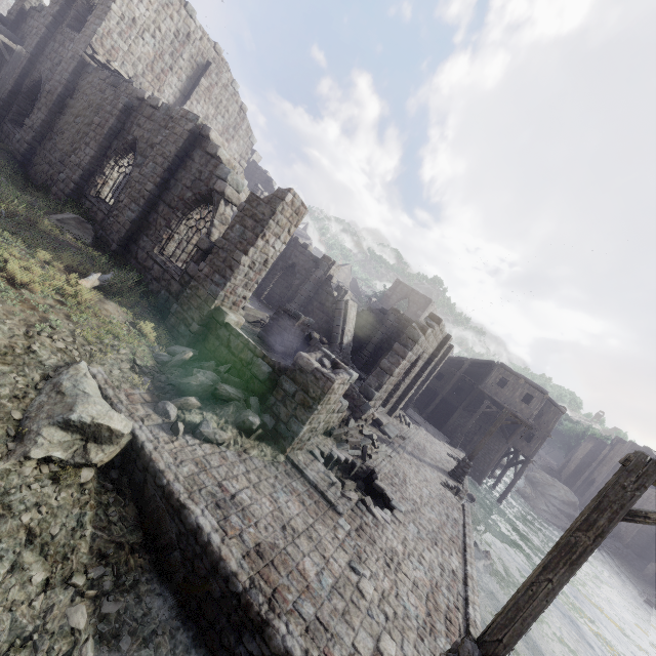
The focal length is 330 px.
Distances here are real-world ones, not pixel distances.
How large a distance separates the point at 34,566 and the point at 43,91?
2316 centimetres

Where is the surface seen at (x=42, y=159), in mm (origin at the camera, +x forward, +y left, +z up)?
(16172, 14075, 8313)

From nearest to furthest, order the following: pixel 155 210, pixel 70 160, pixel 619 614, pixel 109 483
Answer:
pixel 109 483 < pixel 155 210 < pixel 70 160 < pixel 619 614

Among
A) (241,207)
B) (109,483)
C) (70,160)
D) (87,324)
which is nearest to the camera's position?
(109,483)

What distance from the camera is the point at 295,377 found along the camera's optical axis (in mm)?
8766

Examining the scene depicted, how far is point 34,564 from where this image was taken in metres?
4.04

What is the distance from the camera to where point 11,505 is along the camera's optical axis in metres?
4.18

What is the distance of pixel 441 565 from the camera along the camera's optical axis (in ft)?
28.9

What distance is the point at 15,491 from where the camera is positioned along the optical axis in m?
4.30

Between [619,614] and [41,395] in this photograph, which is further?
[619,614]

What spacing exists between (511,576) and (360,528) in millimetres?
14172

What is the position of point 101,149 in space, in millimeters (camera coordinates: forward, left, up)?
(14219, 9798, 7754)

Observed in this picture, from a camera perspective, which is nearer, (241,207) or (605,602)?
(241,207)

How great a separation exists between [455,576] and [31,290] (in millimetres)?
12429

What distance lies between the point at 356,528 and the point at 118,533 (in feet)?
16.5

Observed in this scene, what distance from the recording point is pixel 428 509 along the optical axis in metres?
11.7

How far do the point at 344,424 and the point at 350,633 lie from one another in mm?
7669

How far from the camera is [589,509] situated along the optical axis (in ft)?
14.7

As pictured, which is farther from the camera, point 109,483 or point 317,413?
point 317,413

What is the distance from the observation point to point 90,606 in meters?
4.21

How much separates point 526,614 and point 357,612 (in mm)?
2648

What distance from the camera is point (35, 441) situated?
466 cm

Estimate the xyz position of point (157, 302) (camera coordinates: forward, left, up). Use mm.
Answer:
(11539, 6004, 883)
